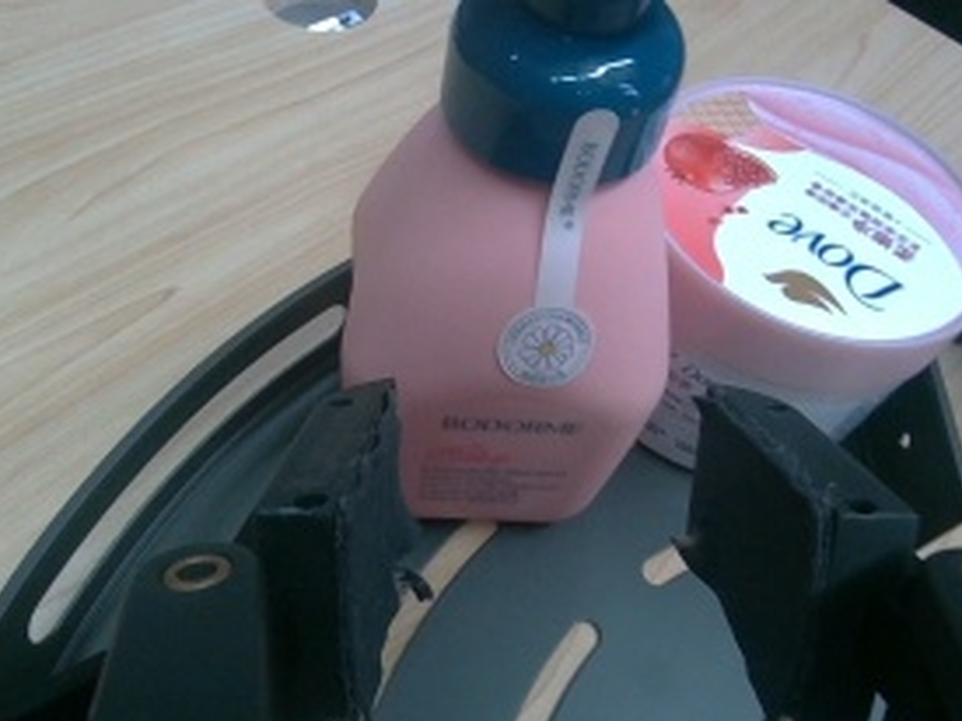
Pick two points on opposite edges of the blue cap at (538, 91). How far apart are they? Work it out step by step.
Physical size ≈ 3.7 cm
Edge pixels: (442, 91), (673, 91)
Size in the image = 673 - 442 = 231 px
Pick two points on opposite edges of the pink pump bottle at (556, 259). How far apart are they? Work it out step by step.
Physical size ≈ 6.2 cm
Edge pixels: (355, 250), (666, 264)
Size in the image = sqrt((666 - 355)^2 + (264 - 250)^2) = 311 px
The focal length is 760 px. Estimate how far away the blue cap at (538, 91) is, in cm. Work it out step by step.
Distance from the camera = focal length * physical size / size in the image = 760 * 3.7 / 231 = 12.2 cm
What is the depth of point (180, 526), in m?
0.199
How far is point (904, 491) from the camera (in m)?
0.220
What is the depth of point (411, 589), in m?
0.201
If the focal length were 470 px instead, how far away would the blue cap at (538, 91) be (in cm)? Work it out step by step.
Distance from the camera = focal length * physical size / size in the image = 470 * 3.7 / 231 = 7.5 cm
